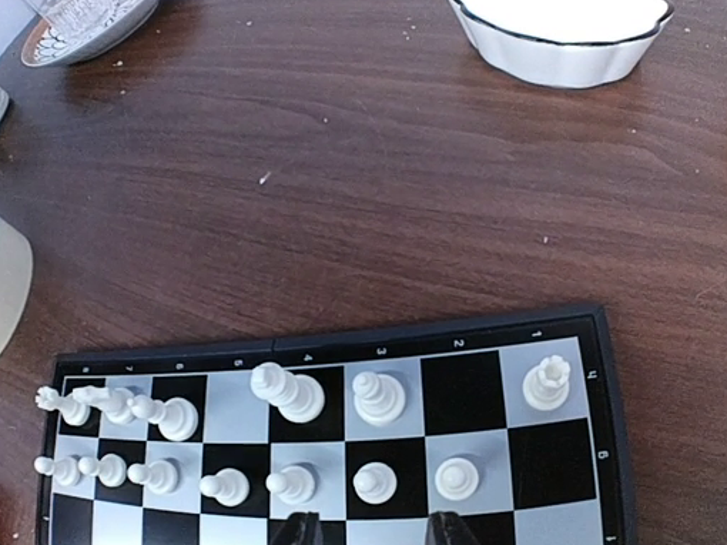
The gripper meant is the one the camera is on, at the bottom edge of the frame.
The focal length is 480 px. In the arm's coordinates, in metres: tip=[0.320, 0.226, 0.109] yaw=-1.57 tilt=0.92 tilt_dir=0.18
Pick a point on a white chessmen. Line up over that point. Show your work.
White chessmen: at (287, 393)
Spot straight below the gripper: (423, 525)
Error right in the image ≈ -0.042 m
Error up in the image ≈ 0.047 m
Image right, in the arm's axes = (cos(yaw), sin(yaw)) = (cos(-1.57), sin(-1.57)) = (0.001, -1.000)
Image up, in the arm's axes = (-sin(yaw), cos(yaw)) = (1.000, 0.001)
Move = error right × image right + error up × image up = -0.042 × (0.001, -1.000) + 0.047 × (1.000, 0.001) = (0.047, 0.042) m
Target = tip + move = (0.320, 0.226) + (0.047, 0.042) = (0.367, 0.268) m
Distance to move = √(0.047² + 0.042²) = 0.063 m
Already lined up (within 0.02 m)? 0.063 ≥ 0.02, so no
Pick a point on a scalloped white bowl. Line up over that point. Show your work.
Scalloped white bowl: at (558, 10)
Spot straight below the gripper: (423, 525)
Error right in the image ≈ 0.116 m
Error up in the image ≈ 0.293 m
Image right, in the arm's axes = (cos(yaw), sin(yaw)) = (cos(-1.57), sin(-1.57)) = (0.001, -1.000)
Image up, in the arm's axes = (-sin(yaw), cos(yaw)) = (1.000, 0.001)
Move = error right × image right + error up × image up = 0.116 × (0.001, -1.000) + 0.293 × (1.000, 0.001) = (0.293, -0.116) m
Target = tip + move = (0.320, 0.226) + (0.293, -0.116) = (0.613, 0.110) m
Distance to move = √(0.293² + (-0.116)²) = 0.315 m
Already lined up (within 0.02 m)? 0.315 ≥ 0.02, so no
